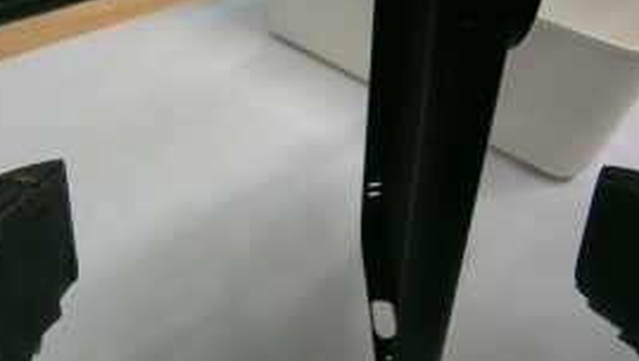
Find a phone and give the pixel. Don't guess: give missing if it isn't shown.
missing
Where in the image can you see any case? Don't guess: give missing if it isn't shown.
(428, 153)
